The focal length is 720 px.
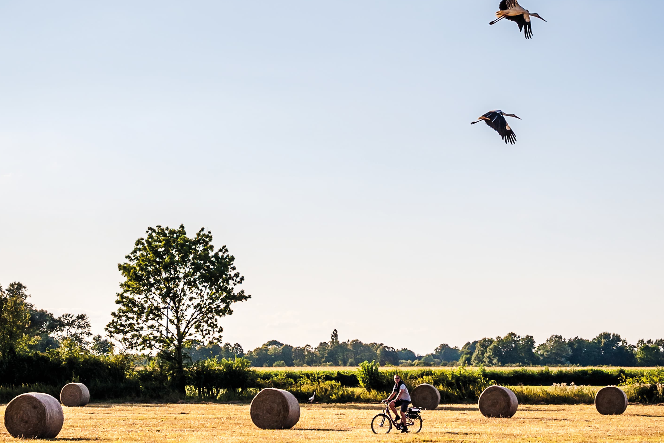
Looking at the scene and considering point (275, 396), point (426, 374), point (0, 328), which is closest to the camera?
point (275, 396)

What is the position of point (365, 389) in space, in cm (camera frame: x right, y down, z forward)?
(208, 1048, 4490)

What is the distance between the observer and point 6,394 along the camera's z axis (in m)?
41.6

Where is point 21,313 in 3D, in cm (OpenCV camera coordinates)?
(-2785, 827, 6440)

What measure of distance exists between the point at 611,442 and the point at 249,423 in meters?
12.3

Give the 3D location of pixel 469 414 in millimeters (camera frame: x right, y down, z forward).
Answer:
(5883, 8234, 30670)

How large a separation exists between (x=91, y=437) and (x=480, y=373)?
29402mm

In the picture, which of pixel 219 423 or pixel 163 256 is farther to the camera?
pixel 163 256

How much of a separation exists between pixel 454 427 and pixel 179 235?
2987 cm

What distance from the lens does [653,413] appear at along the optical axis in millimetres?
31848

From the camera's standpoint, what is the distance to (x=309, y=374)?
5967 centimetres

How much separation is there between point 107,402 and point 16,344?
18995 millimetres

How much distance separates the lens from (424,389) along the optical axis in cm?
3500

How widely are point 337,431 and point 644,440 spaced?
877cm

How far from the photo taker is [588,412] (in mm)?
32051

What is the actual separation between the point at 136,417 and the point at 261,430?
7.05 meters

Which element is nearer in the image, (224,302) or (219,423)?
(219,423)

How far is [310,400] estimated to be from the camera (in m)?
40.5

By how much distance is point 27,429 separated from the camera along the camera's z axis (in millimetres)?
20076

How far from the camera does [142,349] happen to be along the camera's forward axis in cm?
4834

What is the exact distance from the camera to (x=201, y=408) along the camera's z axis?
35.5m

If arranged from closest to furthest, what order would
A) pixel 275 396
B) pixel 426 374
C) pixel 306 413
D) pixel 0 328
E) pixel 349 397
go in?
pixel 275 396 < pixel 306 413 < pixel 349 397 < pixel 426 374 < pixel 0 328

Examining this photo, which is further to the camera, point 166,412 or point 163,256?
point 163,256
